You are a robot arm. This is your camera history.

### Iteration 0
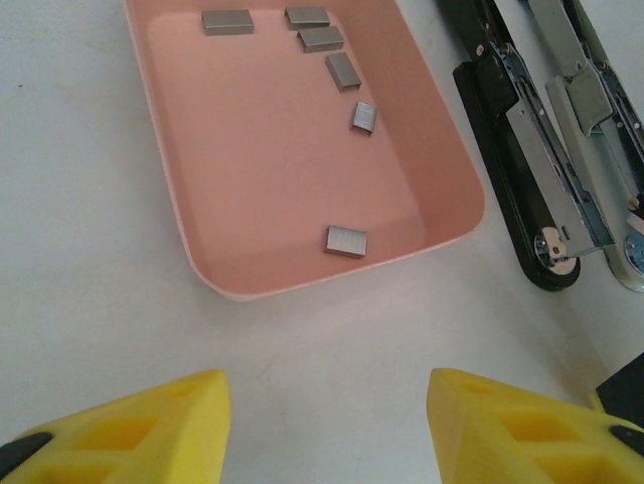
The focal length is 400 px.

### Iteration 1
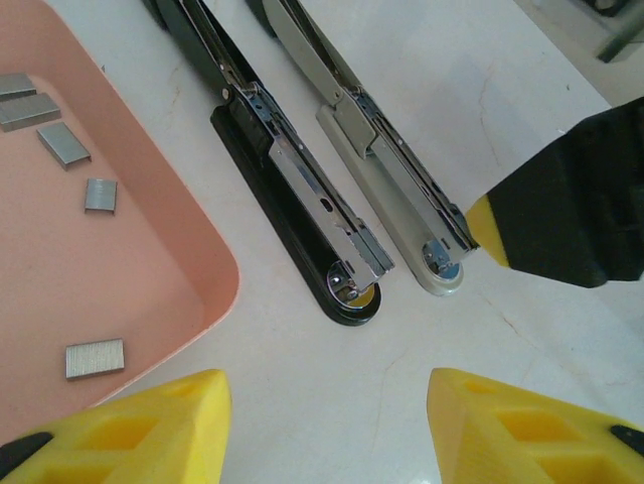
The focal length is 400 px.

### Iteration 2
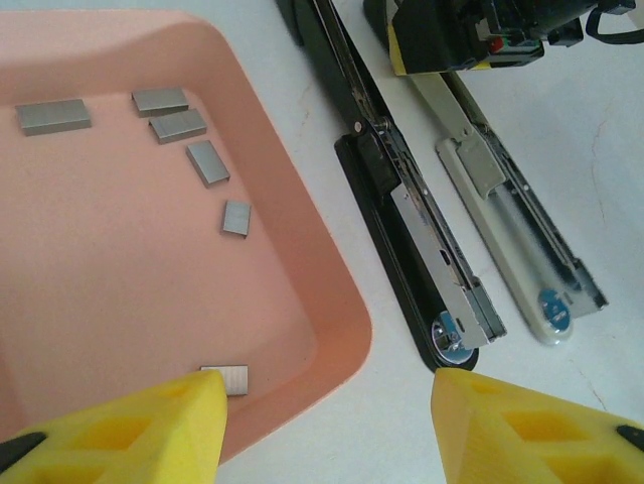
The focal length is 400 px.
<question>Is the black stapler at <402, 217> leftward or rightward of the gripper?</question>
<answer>Right</answer>
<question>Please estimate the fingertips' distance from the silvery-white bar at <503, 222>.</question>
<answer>0.197 metres</answer>
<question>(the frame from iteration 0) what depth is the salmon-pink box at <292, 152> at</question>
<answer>0.208 metres</answer>
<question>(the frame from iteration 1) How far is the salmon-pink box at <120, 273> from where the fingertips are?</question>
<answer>0.125 metres</answer>
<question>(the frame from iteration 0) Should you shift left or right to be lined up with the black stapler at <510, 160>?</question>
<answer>Right</answer>
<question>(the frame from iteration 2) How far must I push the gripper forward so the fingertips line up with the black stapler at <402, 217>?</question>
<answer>0.132 metres</answer>
